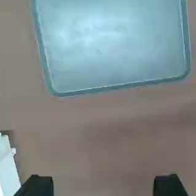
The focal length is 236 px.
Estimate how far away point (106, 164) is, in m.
0.620
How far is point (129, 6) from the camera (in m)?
0.541
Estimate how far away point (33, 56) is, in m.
0.558
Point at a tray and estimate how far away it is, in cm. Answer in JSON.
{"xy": [112, 33], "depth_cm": 55.2}
